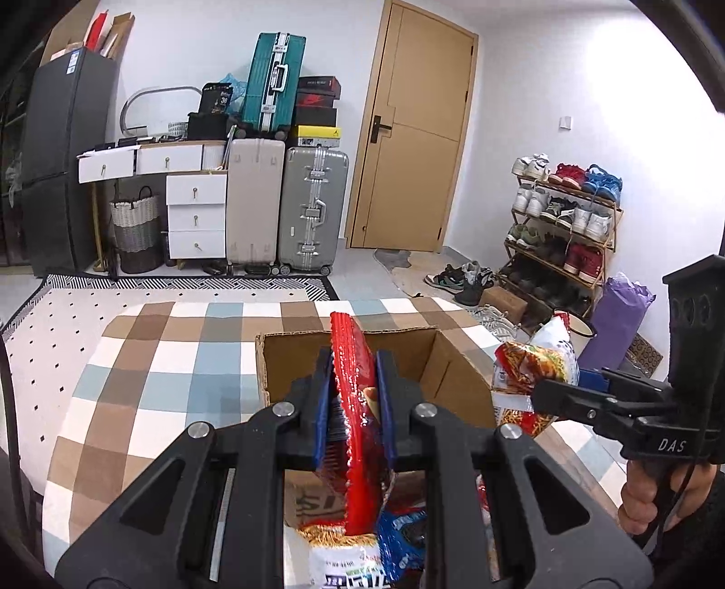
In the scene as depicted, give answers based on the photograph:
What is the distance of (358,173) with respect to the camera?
79.51 inches

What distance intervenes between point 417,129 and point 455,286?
4.254 feet

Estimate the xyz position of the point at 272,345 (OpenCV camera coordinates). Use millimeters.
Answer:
(-79, 59, 256)

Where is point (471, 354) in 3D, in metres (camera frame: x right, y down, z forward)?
(0.197, 0.119, 0.436)

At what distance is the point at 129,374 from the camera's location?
0.267 meters

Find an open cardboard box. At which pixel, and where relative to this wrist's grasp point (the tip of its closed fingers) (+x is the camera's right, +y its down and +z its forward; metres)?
(458, 376), offset (0.111, 0.065, 0.145)

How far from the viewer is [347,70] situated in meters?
1.591

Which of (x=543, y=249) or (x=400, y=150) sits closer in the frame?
(x=543, y=249)

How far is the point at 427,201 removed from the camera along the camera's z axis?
2.331 m

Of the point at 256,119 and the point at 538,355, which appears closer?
the point at 538,355

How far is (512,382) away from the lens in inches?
5.33

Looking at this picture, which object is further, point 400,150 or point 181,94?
point 400,150

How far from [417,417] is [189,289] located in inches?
59.87

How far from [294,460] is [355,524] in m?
0.029

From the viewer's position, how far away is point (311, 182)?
143.0cm

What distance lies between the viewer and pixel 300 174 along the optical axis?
4.591 ft

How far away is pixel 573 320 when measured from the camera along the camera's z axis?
104.2cm

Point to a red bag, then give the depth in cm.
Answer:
(351, 363), 10.3 cm

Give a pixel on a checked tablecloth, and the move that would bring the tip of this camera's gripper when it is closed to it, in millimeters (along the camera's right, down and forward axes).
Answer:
(150,363), offset (-283, 74, 168)

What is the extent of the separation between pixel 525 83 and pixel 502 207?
1.074 metres
